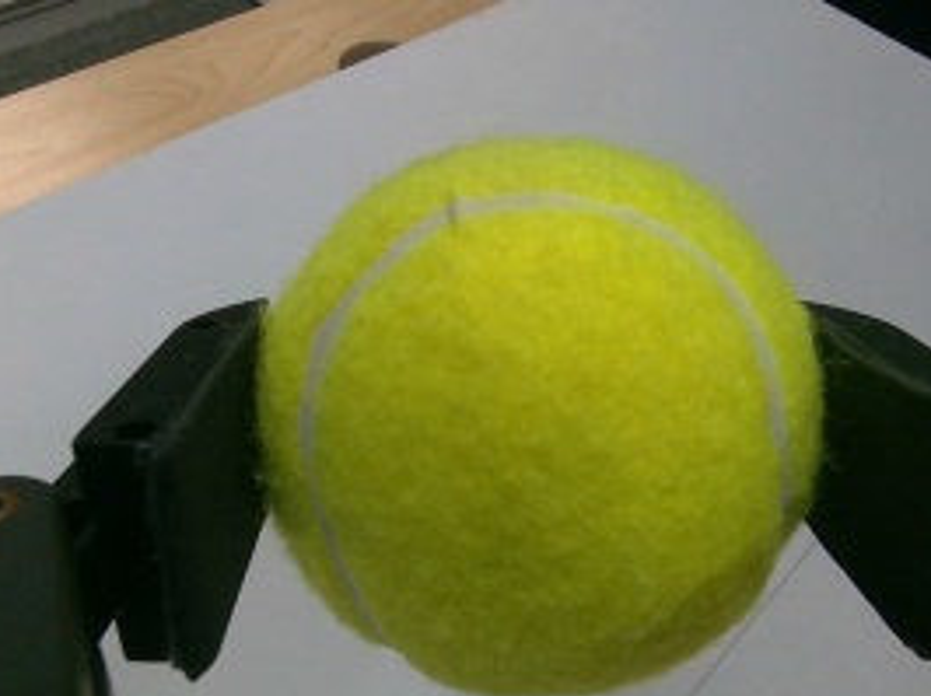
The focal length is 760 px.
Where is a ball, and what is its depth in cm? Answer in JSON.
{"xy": [540, 410], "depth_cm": 7.7}
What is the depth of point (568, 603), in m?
0.08
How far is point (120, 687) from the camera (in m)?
0.20
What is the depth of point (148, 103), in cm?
37.9
